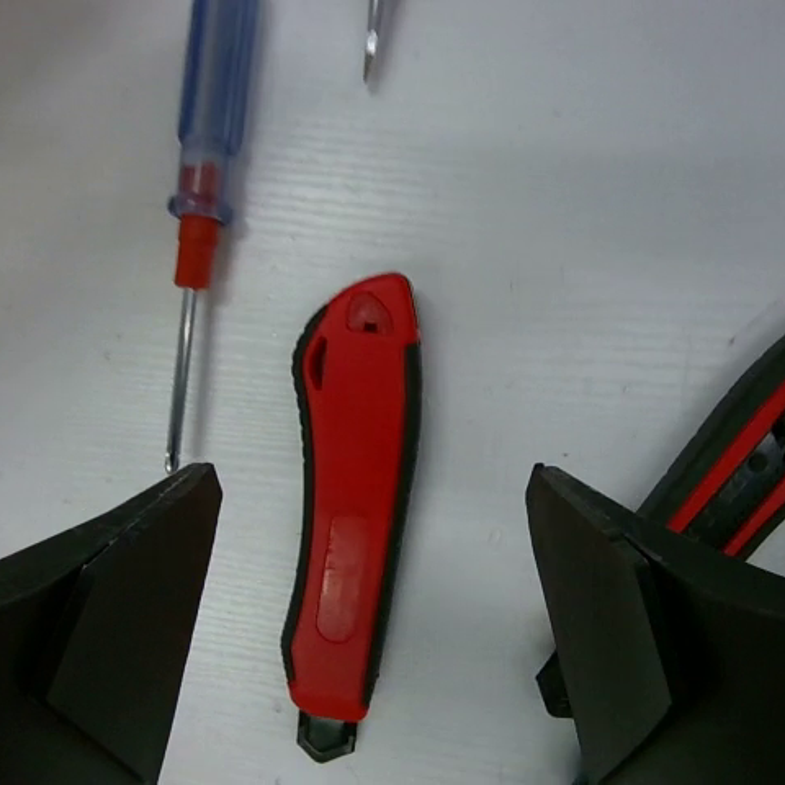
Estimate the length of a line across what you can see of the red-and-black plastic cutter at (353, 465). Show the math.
Physical span ≈ 15.6 cm
Opposite edges: (343, 753), (360, 281)
Span in the image = √((360 − 343)² + (753 − 281)²) = 472 px
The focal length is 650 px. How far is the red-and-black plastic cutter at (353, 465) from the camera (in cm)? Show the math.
Distance = focal length × physical span / span in the image = 650 × 15.6 / 472 = 21.5 cm
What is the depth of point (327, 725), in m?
0.21
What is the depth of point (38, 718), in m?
0.07
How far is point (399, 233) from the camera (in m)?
0.21
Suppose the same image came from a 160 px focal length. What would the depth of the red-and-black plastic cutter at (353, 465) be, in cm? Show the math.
Distance = focal length × physical span / span in the image = 160 × 15.6 / 472 = 5.3 cm
